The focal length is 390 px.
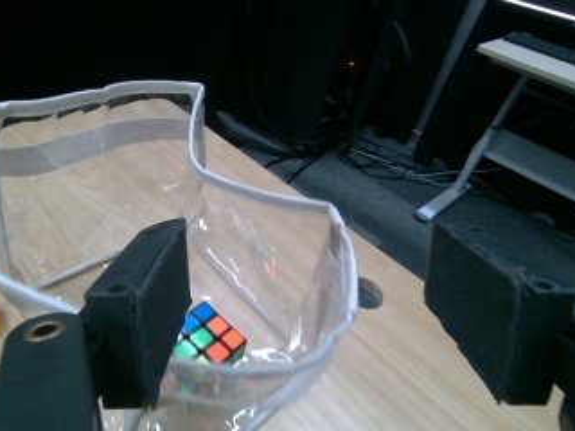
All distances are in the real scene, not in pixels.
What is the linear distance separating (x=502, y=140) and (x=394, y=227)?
0.63m

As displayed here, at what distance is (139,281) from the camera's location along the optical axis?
0.07 m

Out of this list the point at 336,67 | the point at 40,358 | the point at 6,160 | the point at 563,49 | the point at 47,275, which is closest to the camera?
the point at 40,358

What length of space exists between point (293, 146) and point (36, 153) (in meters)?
1.62

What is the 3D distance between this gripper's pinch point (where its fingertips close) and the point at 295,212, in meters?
0.15

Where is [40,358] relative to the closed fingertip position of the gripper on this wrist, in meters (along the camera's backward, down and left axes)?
(0.059, 0.014, 0.040)

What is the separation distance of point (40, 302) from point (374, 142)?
213.4cm

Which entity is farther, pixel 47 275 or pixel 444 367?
pixel 444 367

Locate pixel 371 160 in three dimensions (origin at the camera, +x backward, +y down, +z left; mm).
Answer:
(-2025, -281, -426)

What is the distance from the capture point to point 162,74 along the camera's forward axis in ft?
4.86

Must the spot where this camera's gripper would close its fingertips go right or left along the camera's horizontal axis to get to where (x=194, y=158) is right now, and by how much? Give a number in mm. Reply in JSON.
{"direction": "left", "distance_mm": 70}

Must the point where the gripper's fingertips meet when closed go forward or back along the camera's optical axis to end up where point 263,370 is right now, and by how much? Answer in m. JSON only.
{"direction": "forward", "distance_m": 0.052}

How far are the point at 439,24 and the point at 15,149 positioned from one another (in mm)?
1995

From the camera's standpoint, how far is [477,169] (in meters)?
1.98

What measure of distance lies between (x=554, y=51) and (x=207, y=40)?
4.117 ft

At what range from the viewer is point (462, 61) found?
5.895 ft

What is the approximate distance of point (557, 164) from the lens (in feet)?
5.39

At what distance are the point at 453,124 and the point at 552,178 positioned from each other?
51.1 centimetres

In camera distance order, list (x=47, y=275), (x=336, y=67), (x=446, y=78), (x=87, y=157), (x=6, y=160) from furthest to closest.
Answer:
1. (x=446, y=78)
2. (x=336, y=67)
3. (x=47, y=275)
4. (x=87, y=157)
5. (x=6, y=160)

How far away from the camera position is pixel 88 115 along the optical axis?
1.017 feet

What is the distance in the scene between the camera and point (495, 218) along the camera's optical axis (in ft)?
6.06

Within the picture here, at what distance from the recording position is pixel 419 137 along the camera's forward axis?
2.10 meters

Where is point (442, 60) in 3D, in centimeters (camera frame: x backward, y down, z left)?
(-190.8, -75.2, -74.9)

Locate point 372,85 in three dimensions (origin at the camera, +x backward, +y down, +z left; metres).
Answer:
(-1.549, -0.513, -0.334)

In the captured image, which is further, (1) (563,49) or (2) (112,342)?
(1) (563,49)

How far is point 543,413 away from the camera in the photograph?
0.41 m

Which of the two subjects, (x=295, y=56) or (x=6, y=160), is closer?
(x=6, y=160)
